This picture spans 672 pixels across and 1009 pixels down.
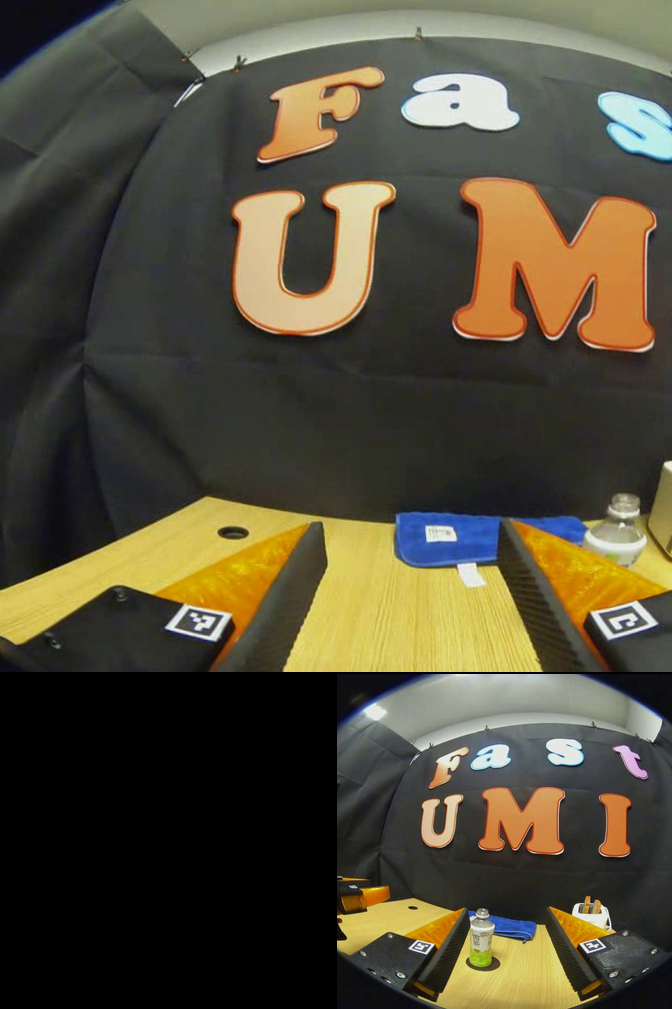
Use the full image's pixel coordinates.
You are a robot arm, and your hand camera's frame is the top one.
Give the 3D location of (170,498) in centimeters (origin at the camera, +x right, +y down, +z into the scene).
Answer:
(-38.2, 38.2, 67.5)

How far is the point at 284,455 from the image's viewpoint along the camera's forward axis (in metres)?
0.651

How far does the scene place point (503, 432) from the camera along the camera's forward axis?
55.2 cm

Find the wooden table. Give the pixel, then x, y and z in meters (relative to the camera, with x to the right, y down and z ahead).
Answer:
[384, 641], at (0.030, 0.378, 0.268)

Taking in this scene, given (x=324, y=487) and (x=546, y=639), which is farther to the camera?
(x=324, y=487)

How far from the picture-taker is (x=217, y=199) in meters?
0.694

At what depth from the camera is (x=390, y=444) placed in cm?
60.6

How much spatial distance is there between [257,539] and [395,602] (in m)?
0.278

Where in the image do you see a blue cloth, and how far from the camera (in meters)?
[464, 536], 0.498 meters

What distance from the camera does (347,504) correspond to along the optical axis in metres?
0.629

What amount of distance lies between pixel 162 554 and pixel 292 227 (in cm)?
66.1

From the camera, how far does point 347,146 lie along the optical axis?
24.86 inches

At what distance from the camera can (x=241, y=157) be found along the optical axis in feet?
2.251

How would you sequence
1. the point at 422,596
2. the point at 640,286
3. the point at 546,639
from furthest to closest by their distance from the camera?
the point at 640,286, the point at 422,596, the point at 546,639

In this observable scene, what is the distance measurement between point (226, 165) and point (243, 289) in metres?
0.327

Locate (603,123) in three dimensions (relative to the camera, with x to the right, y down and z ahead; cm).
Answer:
(52.2, -55.1, 50.1)

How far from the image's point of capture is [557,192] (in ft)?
1.736

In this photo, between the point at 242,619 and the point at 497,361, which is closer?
the point at 242,619

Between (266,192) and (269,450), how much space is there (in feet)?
1.839
